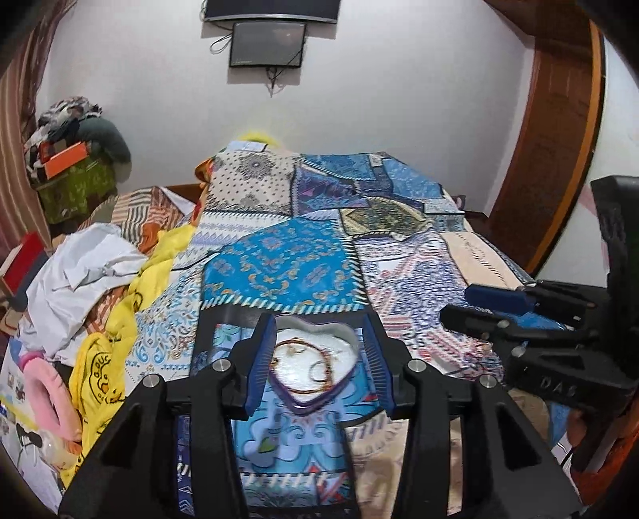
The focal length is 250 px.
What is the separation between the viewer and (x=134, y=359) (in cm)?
23.0

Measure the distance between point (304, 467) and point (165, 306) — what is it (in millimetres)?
249

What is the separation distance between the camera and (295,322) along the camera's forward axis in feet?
0.836

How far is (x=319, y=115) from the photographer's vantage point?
130.7 cm

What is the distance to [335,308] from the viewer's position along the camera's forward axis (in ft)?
1.028

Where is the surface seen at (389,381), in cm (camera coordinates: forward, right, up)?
(7.4, 2.3, -4.2)

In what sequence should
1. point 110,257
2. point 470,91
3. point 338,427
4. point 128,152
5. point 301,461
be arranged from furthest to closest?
point 470,91 > point 128,152 > point 110,257 > point 338,427 > point 301,461

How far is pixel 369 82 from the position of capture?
119.7 centimetres

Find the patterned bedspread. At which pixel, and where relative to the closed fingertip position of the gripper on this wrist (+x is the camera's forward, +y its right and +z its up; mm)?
(280, 272), offset (214, -57, 14)

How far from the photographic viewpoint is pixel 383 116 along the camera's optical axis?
1362mm

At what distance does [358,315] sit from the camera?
0.304m

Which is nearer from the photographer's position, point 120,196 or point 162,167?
point 120,196

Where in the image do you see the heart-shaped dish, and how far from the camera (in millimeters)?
(352, 339), 243 millimeters

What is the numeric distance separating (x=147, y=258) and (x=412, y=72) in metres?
1.711

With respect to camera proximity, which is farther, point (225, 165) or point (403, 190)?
point (403, 190)

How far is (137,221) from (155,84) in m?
0.950

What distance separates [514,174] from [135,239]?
2594 millimetres

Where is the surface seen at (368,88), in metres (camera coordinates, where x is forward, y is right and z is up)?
(1.222, 0.296, 1.037)

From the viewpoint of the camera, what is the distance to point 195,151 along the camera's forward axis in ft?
4.190
